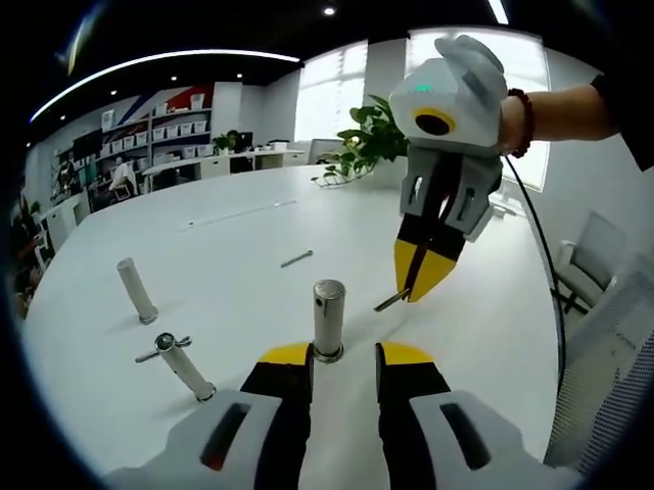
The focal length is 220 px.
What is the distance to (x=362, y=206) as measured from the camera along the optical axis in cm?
51.6

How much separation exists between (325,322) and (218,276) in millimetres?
167

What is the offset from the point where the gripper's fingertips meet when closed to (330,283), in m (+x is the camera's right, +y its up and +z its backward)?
(-0.010, 0.037, -0.019)

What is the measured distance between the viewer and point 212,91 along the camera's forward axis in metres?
3.43

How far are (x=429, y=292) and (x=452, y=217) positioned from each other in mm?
122

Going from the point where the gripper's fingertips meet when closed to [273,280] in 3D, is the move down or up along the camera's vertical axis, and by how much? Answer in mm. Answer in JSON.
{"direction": "up", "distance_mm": 23}

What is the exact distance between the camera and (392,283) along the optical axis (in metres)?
0.25

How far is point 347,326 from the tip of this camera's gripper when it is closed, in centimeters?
7.0

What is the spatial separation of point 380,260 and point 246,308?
0.599 ft

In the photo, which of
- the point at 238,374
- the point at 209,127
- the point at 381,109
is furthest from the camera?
the point at 209,127

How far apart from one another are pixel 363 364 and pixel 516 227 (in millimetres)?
728

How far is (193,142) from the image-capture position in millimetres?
3606

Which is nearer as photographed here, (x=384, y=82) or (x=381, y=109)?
(x=381, y=109)

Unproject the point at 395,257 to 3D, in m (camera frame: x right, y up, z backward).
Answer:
(0.045, -0.007, -0.172)

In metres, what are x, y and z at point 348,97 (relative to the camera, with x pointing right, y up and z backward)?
(0.130, 2.356, -2.779)

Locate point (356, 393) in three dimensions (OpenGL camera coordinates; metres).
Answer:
(0.011, -0.101, -0.126)

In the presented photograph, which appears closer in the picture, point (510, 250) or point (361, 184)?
point (510, 250)

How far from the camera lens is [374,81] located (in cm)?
226.3

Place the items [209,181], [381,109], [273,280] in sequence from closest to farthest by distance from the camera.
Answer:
1. [273,280]
2. [381,109]
3. [209,181]

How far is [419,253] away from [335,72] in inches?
157.54

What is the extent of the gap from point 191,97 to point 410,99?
5616mm

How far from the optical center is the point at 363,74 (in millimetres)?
2455

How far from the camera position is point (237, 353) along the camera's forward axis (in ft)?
0.47

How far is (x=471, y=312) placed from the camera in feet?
0.67

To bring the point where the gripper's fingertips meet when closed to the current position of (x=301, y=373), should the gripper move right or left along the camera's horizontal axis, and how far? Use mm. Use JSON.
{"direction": "left", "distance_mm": 19}

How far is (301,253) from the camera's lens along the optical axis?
0.29 metres

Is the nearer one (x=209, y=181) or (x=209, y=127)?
(x=209, y=181)
